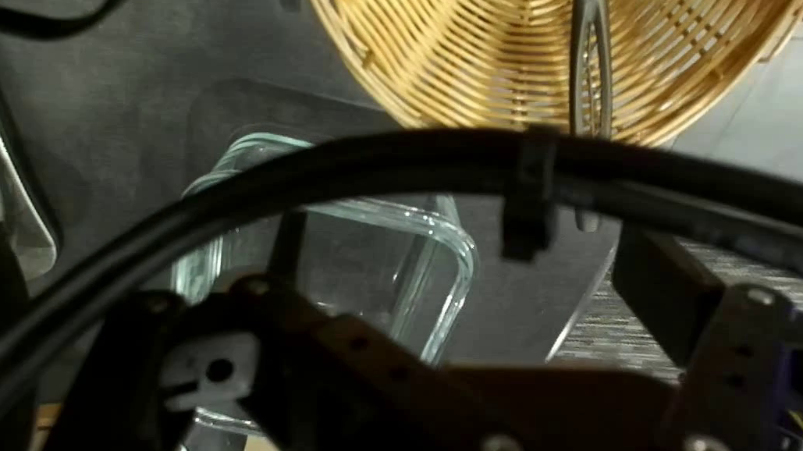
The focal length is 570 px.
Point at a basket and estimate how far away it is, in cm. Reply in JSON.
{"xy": [453, 46], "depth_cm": 21.9}
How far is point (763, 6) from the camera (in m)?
0.179
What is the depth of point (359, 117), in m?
0.268
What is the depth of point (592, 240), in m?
0.297
